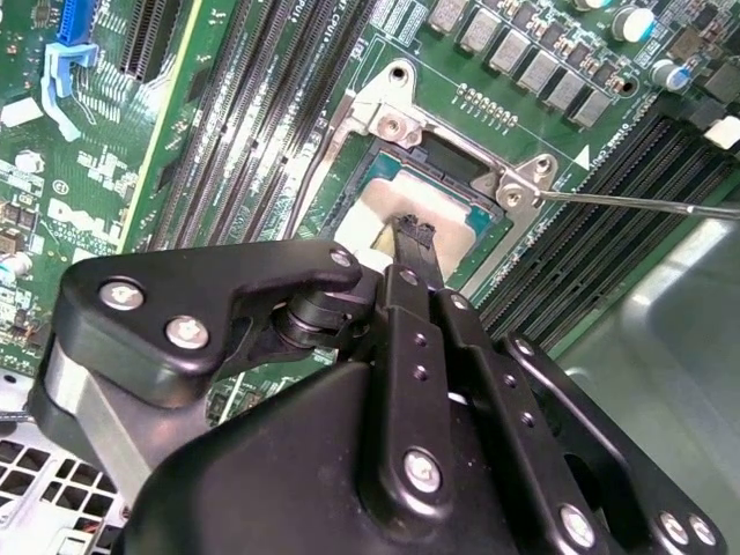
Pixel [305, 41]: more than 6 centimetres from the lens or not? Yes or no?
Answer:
Yes.
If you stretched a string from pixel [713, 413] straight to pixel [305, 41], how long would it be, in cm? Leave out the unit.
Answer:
16.2
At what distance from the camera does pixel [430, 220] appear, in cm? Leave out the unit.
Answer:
15.4
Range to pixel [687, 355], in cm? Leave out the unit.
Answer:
14.9
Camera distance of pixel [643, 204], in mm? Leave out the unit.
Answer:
114
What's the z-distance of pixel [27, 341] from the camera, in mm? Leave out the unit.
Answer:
193
